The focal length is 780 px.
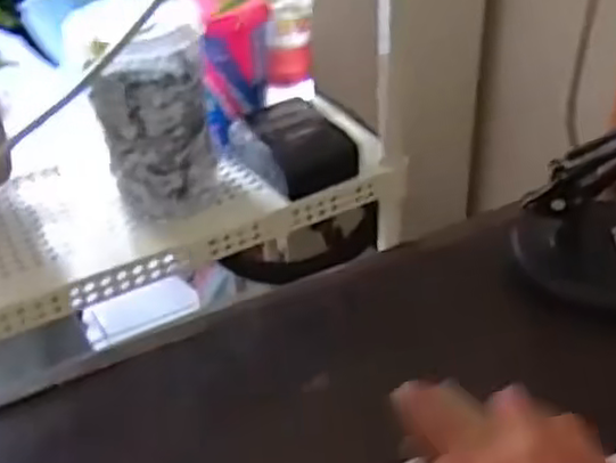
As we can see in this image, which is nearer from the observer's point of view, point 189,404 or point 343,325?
point 189,404

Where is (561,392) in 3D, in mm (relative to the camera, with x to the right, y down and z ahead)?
(226, 143, 686)

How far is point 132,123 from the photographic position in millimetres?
576

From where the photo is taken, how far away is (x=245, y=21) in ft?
2.123

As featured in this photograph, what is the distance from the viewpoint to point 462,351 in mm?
698

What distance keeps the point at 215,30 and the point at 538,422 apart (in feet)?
1.272

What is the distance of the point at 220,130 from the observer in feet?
2.260

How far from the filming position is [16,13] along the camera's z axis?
0.634 m

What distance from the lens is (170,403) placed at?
601mm

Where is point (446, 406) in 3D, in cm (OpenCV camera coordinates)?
(8.9, 11.2, 49.6)

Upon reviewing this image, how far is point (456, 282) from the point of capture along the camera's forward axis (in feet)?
2.256

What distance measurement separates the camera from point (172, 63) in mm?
568

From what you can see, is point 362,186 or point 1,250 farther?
point 362,186

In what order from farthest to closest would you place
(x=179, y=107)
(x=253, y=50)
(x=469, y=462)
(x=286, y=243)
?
(x=286, y=243), (x=253, y=50), (x=179, y=107), (x=469, y=462)

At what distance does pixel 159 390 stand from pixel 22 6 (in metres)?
0.329

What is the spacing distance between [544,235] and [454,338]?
122mm

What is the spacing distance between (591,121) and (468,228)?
0.202 meters

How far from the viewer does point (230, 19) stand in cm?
63.6

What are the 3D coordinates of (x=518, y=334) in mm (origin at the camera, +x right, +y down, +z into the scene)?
(188, 92, 688)

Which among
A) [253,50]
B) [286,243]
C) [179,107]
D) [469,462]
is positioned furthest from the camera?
[286,243]

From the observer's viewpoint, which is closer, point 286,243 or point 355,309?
point 355,309

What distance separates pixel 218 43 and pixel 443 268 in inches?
10.76

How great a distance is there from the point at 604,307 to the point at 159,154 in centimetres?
39.9
